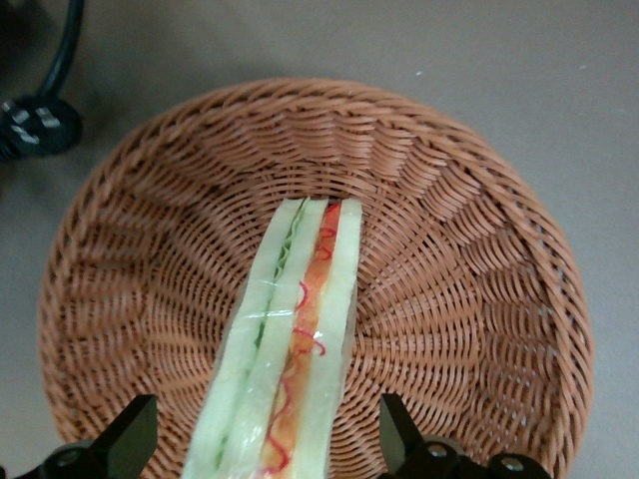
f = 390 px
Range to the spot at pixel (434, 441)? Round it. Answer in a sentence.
From where the picture was taken, the spot at pixel (434, 441) is about 0.10 metres away.

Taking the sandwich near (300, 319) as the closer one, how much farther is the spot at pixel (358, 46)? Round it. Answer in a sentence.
The range offset of the spot at pixel (358, 46) beyond the sandwich near (300, 319) is 0.07 metres.

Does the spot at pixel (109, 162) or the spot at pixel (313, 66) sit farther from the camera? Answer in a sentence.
Comparing the spot at pixel (109, 162) with the spot at pixel (313, 66), the object at greater depth is the spot at pixel (313, 66).

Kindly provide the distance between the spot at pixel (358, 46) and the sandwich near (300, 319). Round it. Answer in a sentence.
The real-world distance between the spot at pixel (358, 46) and the sandwich near (300, 319) is approximately 0.17 metres.

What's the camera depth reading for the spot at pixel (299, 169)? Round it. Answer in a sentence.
From the viewpoint of this photo, the spot at pixel (299, 169) is 0.23 metres away.

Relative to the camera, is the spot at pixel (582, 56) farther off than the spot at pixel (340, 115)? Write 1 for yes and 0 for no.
1

